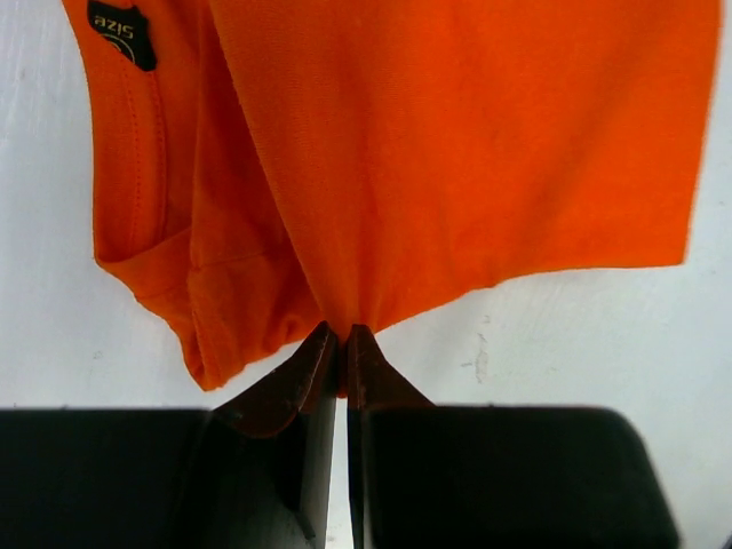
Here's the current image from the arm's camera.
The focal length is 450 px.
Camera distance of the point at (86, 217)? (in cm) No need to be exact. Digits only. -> 16
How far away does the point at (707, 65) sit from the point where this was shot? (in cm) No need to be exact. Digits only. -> 18
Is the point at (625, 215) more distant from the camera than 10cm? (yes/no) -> Yes.
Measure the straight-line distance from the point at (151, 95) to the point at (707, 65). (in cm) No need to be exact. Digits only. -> 21
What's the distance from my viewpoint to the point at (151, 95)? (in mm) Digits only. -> 142
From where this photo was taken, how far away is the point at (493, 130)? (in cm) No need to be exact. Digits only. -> 17
